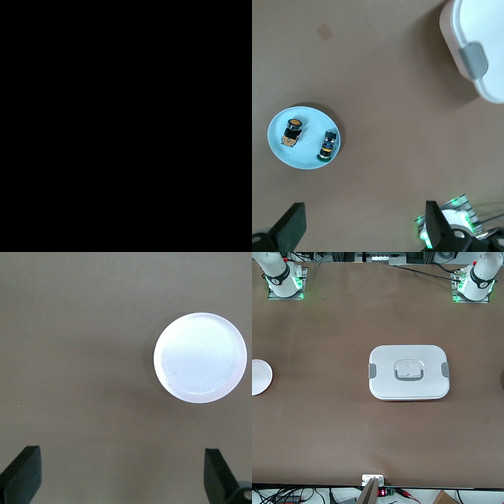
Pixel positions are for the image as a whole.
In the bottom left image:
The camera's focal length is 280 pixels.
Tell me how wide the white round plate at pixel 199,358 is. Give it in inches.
The breadth of the white round plate at pixel 199,358 is about 7.4 in.

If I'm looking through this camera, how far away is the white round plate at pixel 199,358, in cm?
From the lens, the white round plate at pixel 199,358 is about 56.9 cm away.

